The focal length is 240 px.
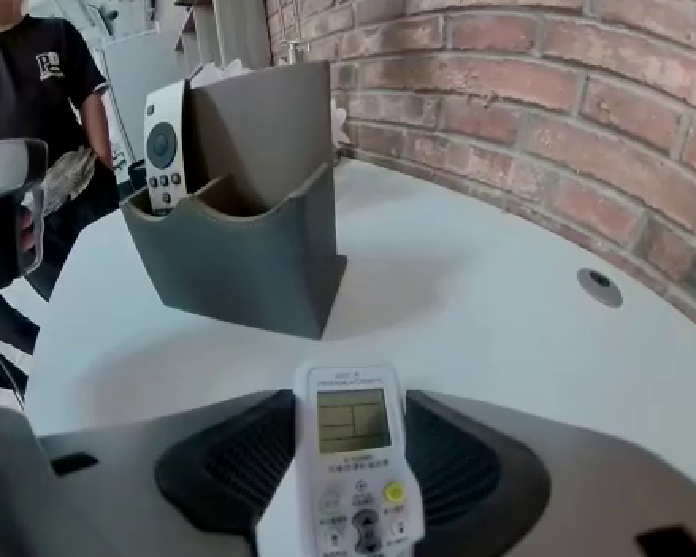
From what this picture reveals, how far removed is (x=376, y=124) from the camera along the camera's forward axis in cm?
40.5

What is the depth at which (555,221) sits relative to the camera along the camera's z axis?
251 mm

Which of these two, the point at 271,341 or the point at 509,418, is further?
the point at 271,341

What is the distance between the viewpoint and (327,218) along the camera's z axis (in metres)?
0.154

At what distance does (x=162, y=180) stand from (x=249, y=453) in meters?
0.183

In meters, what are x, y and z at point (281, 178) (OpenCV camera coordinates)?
(-0.047, -0.070, 0.158)

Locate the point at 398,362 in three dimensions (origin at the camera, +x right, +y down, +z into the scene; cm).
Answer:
(3.3, 5.6, 15.2)

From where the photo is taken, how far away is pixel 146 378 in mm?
143

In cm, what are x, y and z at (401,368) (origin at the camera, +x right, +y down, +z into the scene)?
(3.5, 5.9, 14.9)

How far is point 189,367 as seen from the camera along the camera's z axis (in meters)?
0.152

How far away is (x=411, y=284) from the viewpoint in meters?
0.205

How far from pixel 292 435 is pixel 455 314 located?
0.145 m

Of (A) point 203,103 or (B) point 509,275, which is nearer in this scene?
(A) point 203,103

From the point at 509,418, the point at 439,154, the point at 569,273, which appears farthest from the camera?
the point at 439,154

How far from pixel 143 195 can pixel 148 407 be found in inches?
6.34

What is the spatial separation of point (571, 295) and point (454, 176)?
0.244 metres

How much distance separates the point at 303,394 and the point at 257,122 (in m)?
0.162

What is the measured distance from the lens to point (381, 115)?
385 mm

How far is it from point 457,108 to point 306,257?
326 millimetres

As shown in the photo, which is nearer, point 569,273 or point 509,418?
point 509,418

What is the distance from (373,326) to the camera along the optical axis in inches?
6.91

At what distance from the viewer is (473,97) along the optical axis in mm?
255

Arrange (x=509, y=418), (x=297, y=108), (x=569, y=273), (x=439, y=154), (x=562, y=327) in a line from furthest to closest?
1. (x=439, y=154)
2. (x=569, y=273)
3. (x=562, y=327)
4. (x=297, y=108)
5. (x=509, y=418)
